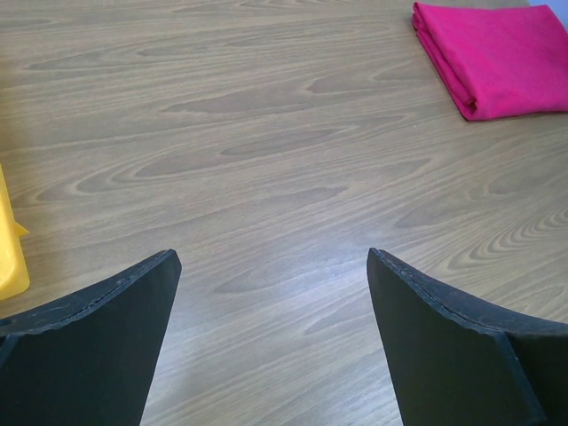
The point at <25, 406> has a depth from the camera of 65 millimetres.
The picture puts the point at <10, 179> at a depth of 334 millimetres.
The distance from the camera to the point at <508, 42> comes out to 568 millimetres.
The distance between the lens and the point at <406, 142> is 462 millimetres.
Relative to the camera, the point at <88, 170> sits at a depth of 354 millimetres.
